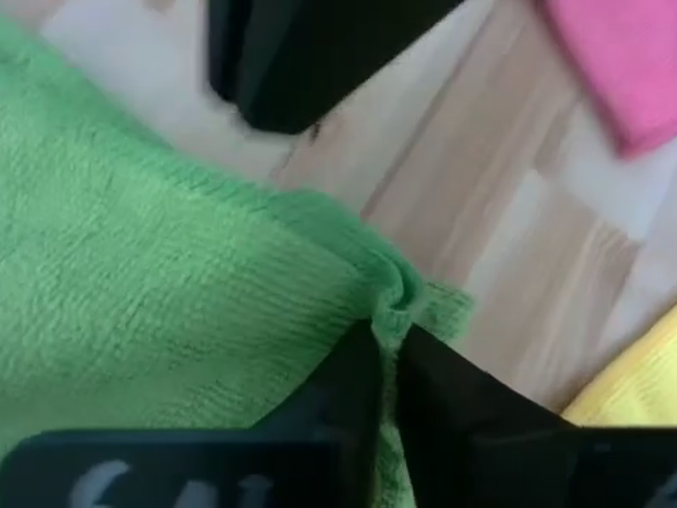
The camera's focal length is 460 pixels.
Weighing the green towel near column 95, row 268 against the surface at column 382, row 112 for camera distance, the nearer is the green towel near column 95, row 268.
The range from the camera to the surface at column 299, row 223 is 11.9 cm.
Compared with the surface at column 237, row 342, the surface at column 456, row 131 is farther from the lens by 2.7 cm.
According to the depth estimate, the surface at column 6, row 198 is 10.4 cm from the camera.
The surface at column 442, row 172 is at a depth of 13.4 cm.
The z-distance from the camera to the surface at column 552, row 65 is 14.9 cm.
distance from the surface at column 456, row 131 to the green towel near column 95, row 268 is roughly 10.5 cm
